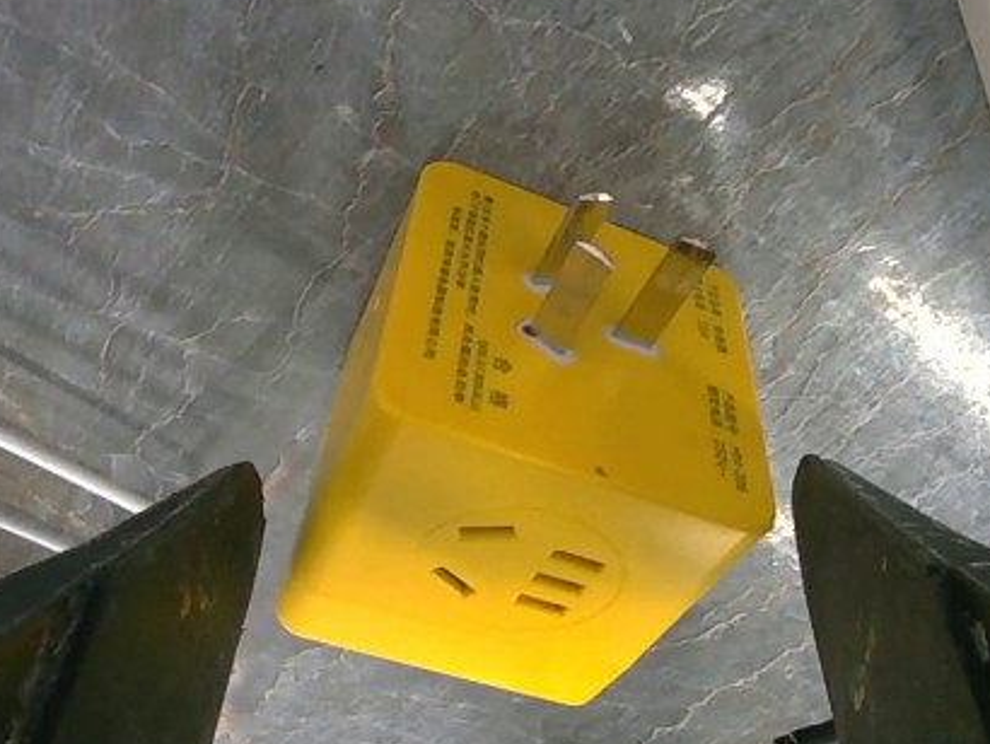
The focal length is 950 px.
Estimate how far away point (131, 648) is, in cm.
10.0
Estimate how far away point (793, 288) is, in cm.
17.5
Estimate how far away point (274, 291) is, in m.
0.180
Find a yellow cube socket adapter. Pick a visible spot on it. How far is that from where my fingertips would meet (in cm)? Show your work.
Where the fingertips would meet: pixel (526, 469), depth ≈ 14.9 cm
Yellow cube socket adapter: pixel (542, 474), depth ≈ 12.2 cm
Ahead = object depth − fingertip depth = 12.2 − 14.9 = -2.7 cm
Right of the fingertips ≈ 0.2 cm
Down from the fingertips ≈ -0.3 cm
Distance = √(ahead² + right² + down²) = √((-2.7)² + 0.2² + (-0.3)²) = 2.7 cm
